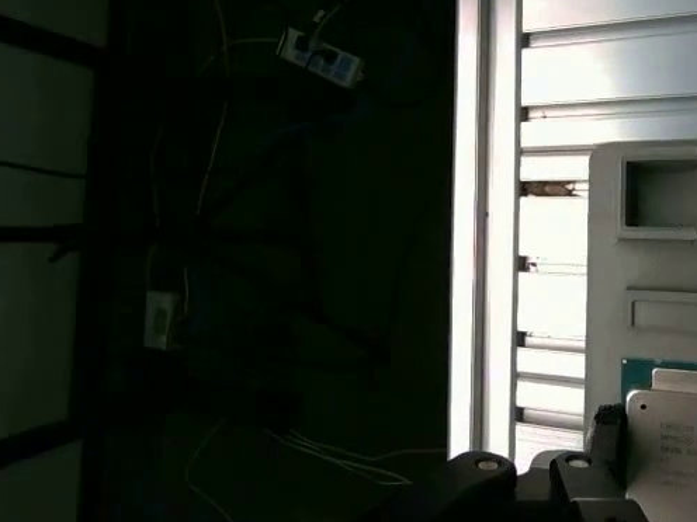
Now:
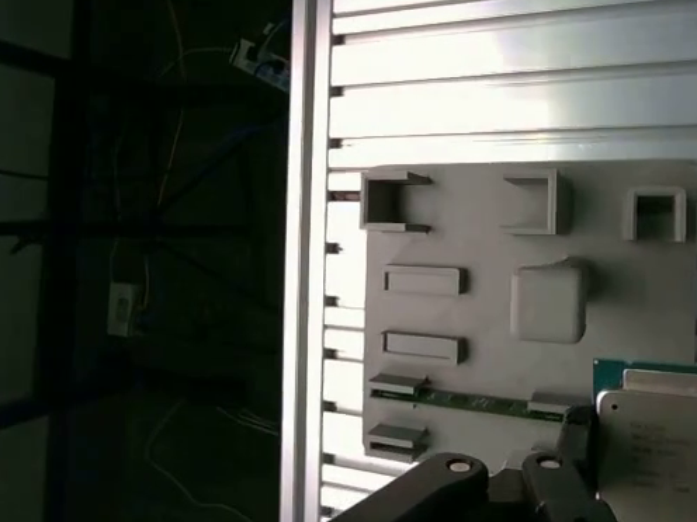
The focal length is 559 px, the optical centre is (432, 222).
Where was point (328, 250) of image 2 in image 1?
[518, 266]
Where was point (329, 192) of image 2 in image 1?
[520, 183]
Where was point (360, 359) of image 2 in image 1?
[576, 425]
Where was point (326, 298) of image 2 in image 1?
[516, 334]
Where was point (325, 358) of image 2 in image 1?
[516, 420]
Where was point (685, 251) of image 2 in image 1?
out of view
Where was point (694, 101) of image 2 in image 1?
out of view
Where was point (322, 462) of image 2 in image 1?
out of view
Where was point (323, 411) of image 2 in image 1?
hidden
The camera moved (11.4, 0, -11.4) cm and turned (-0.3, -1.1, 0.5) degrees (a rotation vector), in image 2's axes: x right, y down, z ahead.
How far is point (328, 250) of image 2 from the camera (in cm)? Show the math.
Match in image 1: (518, 266)
Lens distortion: small
Without the rotation = (518, 266) rotated by (0.3, 1.1, -0.5) degrees = (529, 262)
Disparity in x = 529 - 328 = 201 px
Pixels from centre = 529 - 432 = 97 px
Depth = (focal length * move right - pixels from centre * move ahead) / disparity = (559 * 11.4 - 97 * (-11.4)) / 201 = (6372.6 - (-1105.8)) / 201 = 7478.4 / 201 = 37.2 cm
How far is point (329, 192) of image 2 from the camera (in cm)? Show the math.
Match in image 1: (520, 183)
Lens distortion: small
Without the rotation = (520, 183) rotated by (0.3, 1.1, -0.5) degrees = (531, 179)
Disparity in x = 531 - 329 = 202 px
Pixels from centre = 531 - 432 = 99 px
Depth = (focal length * move right - pixels from centre * move ahead) / disparity = (559 * 11.4 - 99 * (-11.4)) / 202 = (6372.6 - (-1128.6)) / 202 = 7501.2 / 202 = 37.1 cm
